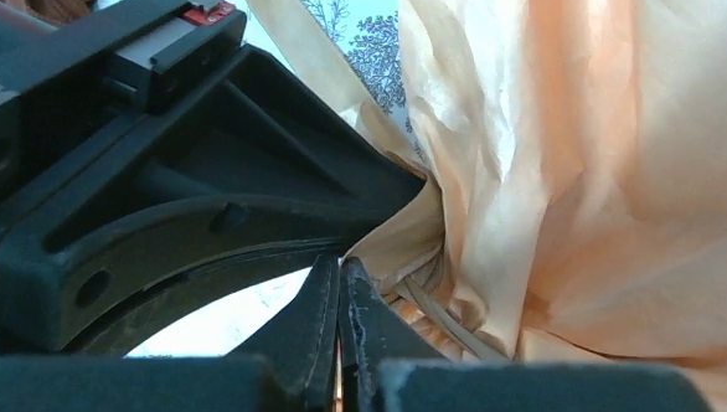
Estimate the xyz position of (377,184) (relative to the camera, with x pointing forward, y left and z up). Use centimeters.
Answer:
(16.2, -0.4, 0.7)

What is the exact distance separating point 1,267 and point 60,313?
0.012 metres

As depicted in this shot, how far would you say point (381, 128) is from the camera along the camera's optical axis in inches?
9.18

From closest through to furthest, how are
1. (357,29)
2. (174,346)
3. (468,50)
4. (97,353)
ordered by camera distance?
1. (97,353)
2. (468,50)
3. (357,29)
4. (174,346)

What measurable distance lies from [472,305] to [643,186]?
6.4cm

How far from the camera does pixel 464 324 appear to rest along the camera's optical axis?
0.167 meters

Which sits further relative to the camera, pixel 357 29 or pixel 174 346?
pixel 174 346

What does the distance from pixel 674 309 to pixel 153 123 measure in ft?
0.496

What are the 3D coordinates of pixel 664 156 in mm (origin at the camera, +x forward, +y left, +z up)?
(162, -89, 15)

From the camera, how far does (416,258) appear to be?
0.171m

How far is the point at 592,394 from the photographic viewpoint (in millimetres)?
33

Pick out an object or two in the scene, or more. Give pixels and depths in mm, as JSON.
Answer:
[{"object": "crinkly paper", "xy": [681, 144], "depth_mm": 160}, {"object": "ribbon", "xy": [303, 21], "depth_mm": 262}]

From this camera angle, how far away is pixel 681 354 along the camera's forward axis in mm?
157

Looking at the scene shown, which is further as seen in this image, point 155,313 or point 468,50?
point 468,50

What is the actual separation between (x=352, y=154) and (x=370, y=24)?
112mm

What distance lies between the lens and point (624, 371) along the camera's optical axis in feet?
0.111

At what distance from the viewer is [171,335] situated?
318 mm

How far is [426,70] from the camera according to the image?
0.513 feet
